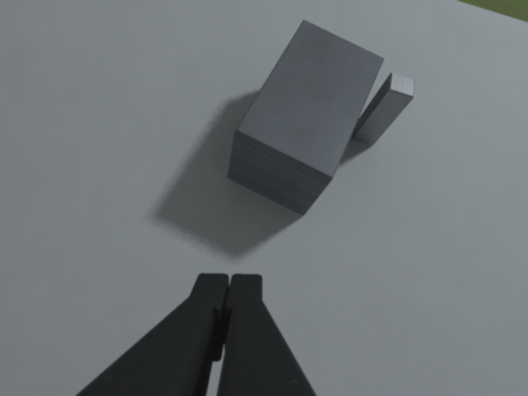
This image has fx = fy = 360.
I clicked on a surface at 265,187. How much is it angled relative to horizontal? 90°
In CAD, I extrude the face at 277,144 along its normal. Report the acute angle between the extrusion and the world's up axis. 1°
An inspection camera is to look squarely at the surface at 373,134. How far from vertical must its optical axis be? 90°
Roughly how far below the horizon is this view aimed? 65°
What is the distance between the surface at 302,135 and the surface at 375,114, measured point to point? 3 inches
